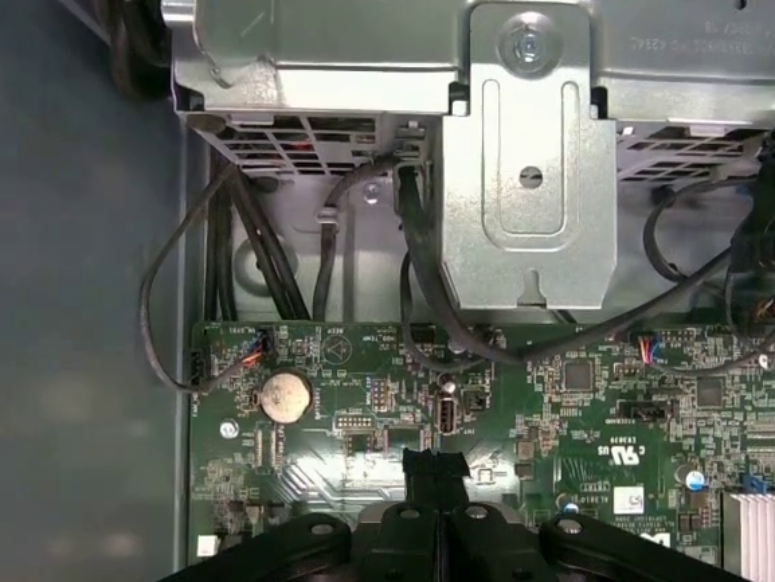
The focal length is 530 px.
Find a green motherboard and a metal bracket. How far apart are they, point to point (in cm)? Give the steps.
Green motherboard: pixel (584, 432), depth ~ 22.7 cm
Metal bracket: pixel (528, 210), depth ~ 14.5 cm
Offset in the image plane ~ 9.6 cm
Depth offset = 22.7 - 14.5 = 8.2 cm
Distance = sqrt(offset in the image plane**2 + depth offset**2) = sqrt(9.6**2 + 8.2**2) = 12.6 cm
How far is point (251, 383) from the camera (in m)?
0.221
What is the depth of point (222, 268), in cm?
23.6
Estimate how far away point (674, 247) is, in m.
0.245
